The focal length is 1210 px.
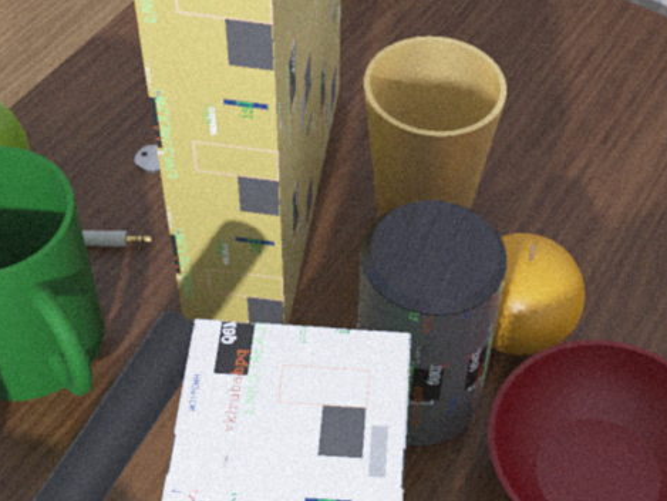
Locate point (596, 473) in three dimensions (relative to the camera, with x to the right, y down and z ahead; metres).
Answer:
(0.133, 0.113, 0.601)

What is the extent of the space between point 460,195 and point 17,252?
0.239 m

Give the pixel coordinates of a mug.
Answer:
(6, 306)

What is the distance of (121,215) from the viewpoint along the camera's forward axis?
27.97 inches

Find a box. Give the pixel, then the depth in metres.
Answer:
(287,486), 0.368 metres

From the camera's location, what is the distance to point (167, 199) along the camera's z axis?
0.580m

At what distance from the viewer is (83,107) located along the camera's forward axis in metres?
0.765

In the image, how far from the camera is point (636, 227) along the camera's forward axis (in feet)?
2.328

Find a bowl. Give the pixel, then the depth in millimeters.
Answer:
[610, 449], 610 millimeters

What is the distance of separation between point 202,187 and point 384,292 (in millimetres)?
104

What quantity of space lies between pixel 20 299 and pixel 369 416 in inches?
9.65

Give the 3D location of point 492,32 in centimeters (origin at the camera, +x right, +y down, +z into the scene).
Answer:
(10.8, -14.7, 81.7)

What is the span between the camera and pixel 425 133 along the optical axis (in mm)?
609

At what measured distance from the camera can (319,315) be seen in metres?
0.667

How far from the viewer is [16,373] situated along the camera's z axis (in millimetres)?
612

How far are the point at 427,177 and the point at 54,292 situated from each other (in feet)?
0.647

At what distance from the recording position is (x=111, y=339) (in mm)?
656
